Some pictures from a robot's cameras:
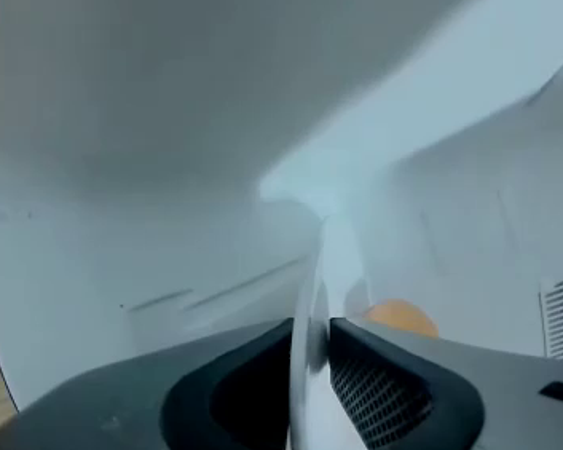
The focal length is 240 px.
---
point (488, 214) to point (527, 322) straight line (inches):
3.5
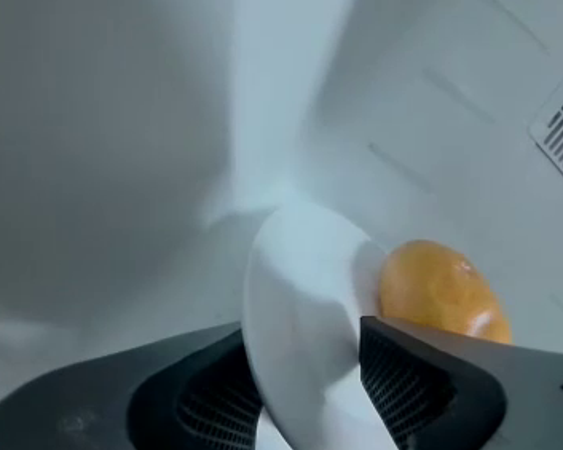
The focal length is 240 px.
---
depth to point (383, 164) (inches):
5.8
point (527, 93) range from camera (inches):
3.2
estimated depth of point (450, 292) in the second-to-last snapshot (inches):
5.8
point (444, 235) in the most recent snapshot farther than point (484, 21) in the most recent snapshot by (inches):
3.1
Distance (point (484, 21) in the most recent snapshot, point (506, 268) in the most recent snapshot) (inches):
6.9
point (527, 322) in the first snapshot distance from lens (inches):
4.5
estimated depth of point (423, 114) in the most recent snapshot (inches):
4.6
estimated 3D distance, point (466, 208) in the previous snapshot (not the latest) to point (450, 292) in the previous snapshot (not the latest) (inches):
2.5
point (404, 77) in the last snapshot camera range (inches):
4.4
